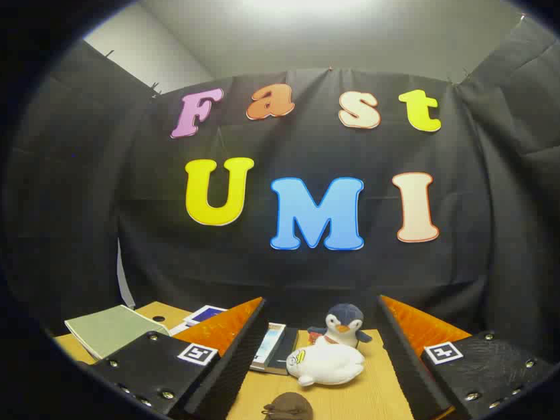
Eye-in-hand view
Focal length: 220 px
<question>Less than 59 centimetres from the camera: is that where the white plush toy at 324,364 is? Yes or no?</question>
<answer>Yes</answer>
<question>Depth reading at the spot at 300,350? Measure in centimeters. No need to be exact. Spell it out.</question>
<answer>Forty-five centimetres</answer>
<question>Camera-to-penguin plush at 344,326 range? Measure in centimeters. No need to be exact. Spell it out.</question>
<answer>Forty-seven centimetres</answer>
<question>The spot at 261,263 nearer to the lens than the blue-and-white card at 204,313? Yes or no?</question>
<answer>No</answer>
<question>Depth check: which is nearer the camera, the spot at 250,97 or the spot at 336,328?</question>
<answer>The spot at 336,328</answer>
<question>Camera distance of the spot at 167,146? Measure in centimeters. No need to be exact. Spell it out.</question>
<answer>One hundred eight centimetres</answer>
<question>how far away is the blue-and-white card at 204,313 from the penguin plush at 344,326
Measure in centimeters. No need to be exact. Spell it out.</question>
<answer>Forty-eight centimetres</answer>
